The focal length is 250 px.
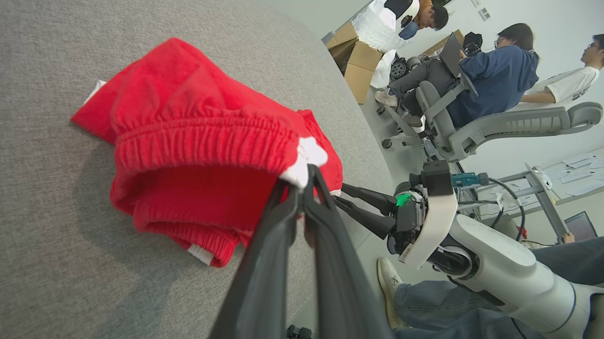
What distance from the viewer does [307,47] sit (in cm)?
47.8

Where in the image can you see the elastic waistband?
[195,135]

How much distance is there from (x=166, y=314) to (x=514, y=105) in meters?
1.80

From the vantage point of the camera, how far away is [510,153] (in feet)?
8.82

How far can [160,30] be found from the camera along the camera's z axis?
0.721 ft

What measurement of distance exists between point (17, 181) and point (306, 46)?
0.47m

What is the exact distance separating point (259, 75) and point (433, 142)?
5.183 ft

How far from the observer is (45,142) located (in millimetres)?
129

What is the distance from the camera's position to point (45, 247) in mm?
118

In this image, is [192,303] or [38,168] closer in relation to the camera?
[38,168]

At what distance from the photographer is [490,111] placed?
1388 mm

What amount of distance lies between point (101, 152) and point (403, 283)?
1.01 m

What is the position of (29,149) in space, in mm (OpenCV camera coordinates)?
(-147, -11, 123)

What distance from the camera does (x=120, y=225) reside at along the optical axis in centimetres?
14.7

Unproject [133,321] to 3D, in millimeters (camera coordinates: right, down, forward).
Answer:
(-98, 89, 141)

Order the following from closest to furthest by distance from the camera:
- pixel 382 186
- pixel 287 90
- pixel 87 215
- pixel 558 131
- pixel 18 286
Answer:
pixel 18 286
pixel 87 215
pixel 287 90
pixel 382 186
pixel 558 131

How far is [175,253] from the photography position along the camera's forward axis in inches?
6.64

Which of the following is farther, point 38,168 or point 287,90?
point 287,90
